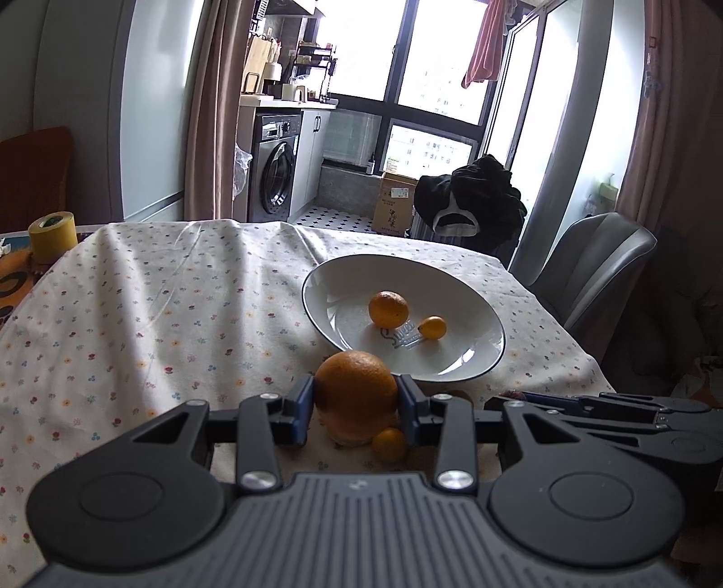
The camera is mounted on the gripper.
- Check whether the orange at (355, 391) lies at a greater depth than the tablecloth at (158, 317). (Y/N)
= N.
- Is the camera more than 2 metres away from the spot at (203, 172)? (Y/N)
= N.
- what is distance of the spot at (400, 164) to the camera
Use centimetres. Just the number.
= 270.2
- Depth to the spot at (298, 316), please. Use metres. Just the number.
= 0.336
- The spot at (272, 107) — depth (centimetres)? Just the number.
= 147.7
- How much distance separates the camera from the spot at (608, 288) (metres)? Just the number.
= 0.766
